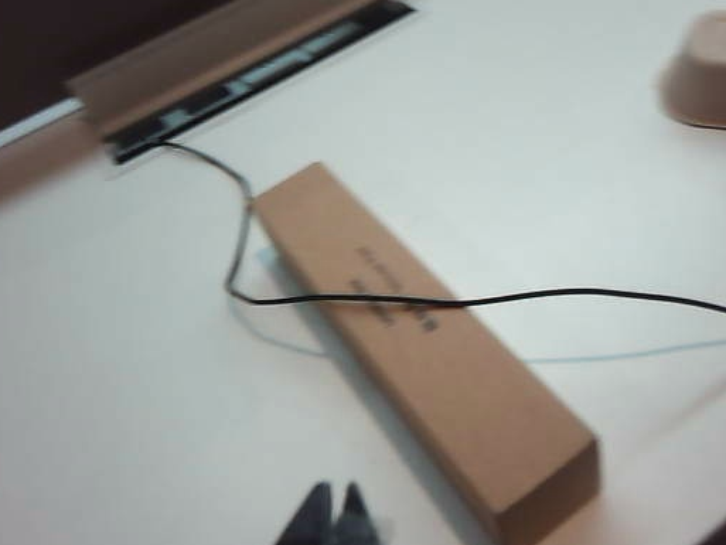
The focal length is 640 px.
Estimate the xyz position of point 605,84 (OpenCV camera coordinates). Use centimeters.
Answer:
(22.6, -17.6, 58.4)

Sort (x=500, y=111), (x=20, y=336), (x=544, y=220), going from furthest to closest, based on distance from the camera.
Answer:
1. (x=500, y=111)
2. (x=20, y=336)
3. (x=544, y=220)

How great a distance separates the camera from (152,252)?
1.898 ft

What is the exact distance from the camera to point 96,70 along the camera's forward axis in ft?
2.315

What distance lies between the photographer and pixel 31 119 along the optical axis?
2.520ft

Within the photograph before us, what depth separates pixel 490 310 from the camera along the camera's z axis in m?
0.456

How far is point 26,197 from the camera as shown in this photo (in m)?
0.678

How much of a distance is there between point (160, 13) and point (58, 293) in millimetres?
352

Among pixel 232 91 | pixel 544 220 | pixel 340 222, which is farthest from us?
pixel 232 91

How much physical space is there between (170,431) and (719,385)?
14.12 inches

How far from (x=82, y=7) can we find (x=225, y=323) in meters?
0.414

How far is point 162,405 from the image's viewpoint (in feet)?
1.549

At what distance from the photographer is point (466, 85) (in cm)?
63.1

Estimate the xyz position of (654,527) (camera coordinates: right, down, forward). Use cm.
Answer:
(15.7, 13.7, 34.4)

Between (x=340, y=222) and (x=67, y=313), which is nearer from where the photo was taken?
(x=340, y=222)

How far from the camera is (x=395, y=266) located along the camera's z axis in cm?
41.6

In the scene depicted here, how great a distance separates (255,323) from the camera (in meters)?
0.500

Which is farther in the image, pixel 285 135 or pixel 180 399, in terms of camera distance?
pixel 285 135

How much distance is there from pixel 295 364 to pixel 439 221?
0.165 m

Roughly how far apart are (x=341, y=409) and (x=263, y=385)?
6.3cm

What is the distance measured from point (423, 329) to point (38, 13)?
559 millimetres

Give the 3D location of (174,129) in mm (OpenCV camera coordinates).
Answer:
(-201, -153, 698)

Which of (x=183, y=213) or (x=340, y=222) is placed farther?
(x=183, y=213)
